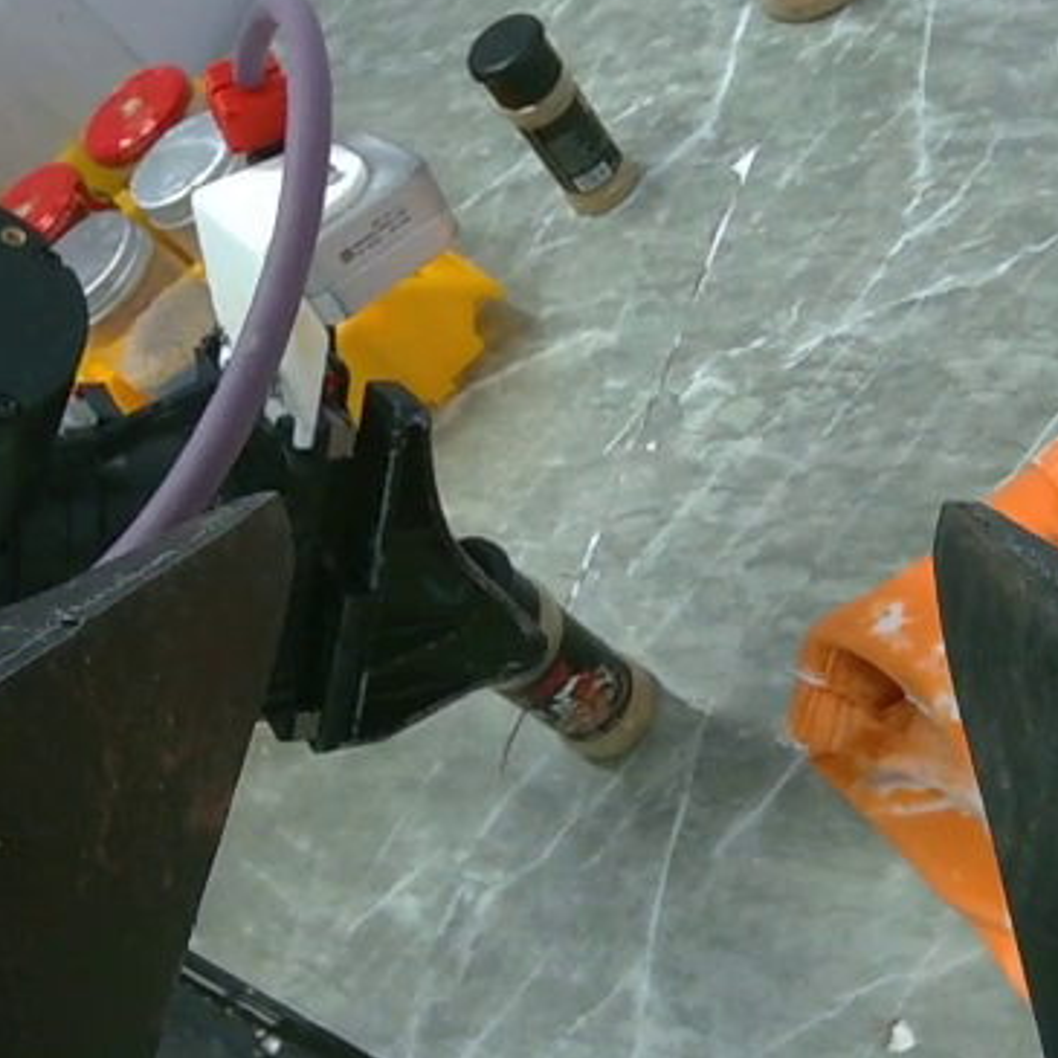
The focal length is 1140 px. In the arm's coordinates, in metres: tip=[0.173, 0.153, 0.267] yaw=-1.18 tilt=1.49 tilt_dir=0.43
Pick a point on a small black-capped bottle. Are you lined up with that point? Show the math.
Small black-capped bottle: pixel (517, 62)
Going straight down, the gripper lands at: (1014, 902)
Gap right in the image ≈ -0.142 m
Gap up in the image ≈ 0.349 m
Image right, in the arm's axes = (cos(yaw), sin(yaw)) = (cos(-1.18), sin(-1.18)) = (0.381, -0.925)
Image up, in the arm's axes = (-sin(yaw), cos(yaw)) = (0.925, 0.381)
Move = gap right × image right + gap up × image up = -0.142 × (0.381, -0.925) + 0.349 × (0.925, 0.381) = (0.269, 0.264) m
Goal = tip + move = (0.173, 0.153) + (0.269, 0.264) = (0.442, 0.417) m
Distance to move = √(0.269² + 0.264²) = 0.377 m
Lined up (within 0.02 m)? 0.377 ≥ 0.02, so no
